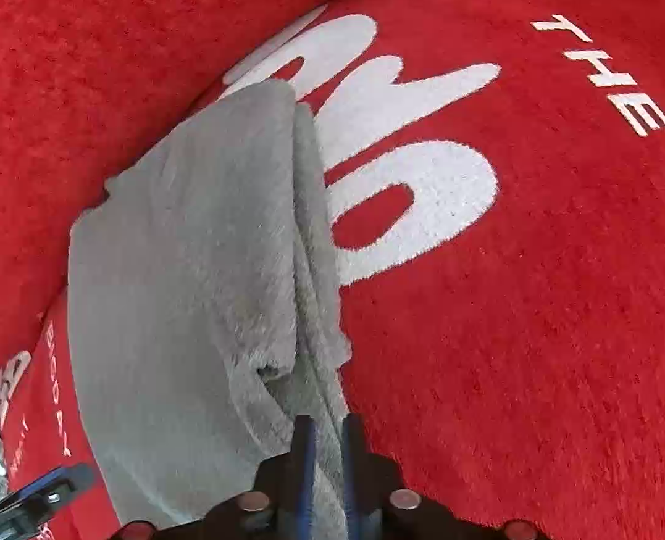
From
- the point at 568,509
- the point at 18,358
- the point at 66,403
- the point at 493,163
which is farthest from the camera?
the point at 18,358

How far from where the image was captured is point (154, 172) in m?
0.234

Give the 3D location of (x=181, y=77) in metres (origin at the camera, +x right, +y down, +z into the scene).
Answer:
(-0.112, -0.152, 0.248)

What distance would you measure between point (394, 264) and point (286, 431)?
0.089m

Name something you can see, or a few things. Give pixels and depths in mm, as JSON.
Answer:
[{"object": "red cushion", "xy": [581, 280], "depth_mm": 134}, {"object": "cloth", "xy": [186, 292], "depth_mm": 182}]

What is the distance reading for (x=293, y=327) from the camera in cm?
15.2

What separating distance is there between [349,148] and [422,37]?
0.293 feet

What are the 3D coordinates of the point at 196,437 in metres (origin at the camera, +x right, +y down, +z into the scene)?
(-0.071, 0.085, 0.172)

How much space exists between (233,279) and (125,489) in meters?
0.178

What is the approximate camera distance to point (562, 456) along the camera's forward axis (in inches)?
4.75

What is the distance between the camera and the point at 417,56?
195mm

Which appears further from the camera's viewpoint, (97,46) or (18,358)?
(18,358)

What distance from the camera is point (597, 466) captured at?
0.369ft

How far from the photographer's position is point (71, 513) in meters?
0.386

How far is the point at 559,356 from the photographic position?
0.132 m

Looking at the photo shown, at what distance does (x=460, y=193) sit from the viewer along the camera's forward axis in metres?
0.167

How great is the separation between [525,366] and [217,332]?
0.442 ft

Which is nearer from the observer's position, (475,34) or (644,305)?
(644,305)
